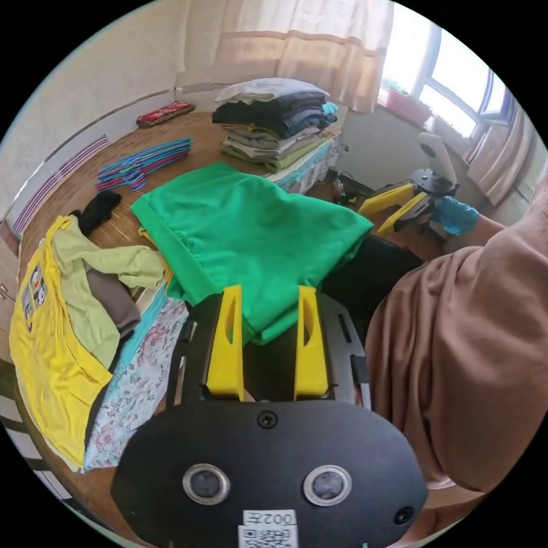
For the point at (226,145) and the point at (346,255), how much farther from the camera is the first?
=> around 329 mm
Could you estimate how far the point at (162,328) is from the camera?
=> around 410 mm
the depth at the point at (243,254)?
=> around 369 mm
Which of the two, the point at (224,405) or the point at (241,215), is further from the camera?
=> the point at (241,215)
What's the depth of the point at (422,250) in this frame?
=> around 1460 mm
